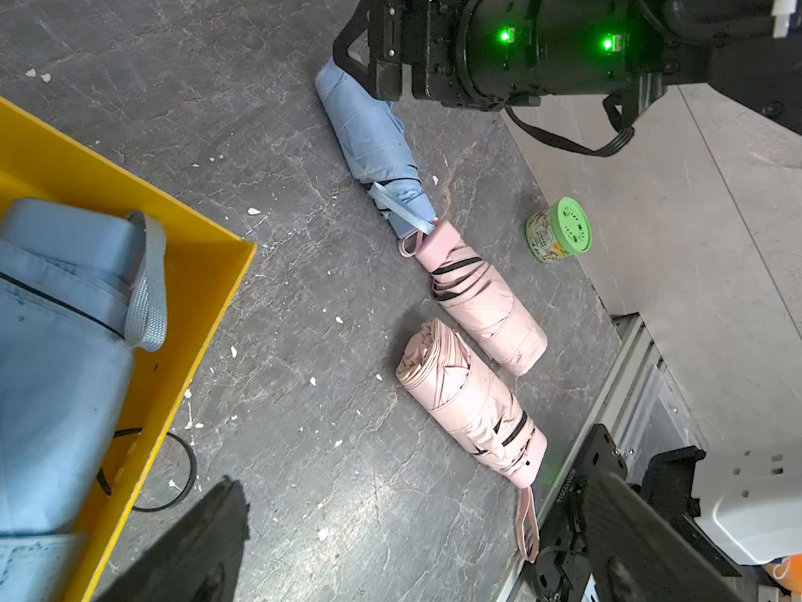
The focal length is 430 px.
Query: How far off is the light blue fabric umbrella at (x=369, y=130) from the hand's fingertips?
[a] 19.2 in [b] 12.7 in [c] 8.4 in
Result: b
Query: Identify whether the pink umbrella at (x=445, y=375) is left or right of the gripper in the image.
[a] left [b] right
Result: b
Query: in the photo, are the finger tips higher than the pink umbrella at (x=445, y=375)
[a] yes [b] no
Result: b
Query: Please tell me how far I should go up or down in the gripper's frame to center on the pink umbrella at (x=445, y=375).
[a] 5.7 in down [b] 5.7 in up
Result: a
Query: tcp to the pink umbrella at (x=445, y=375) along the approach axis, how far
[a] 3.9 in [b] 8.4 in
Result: b
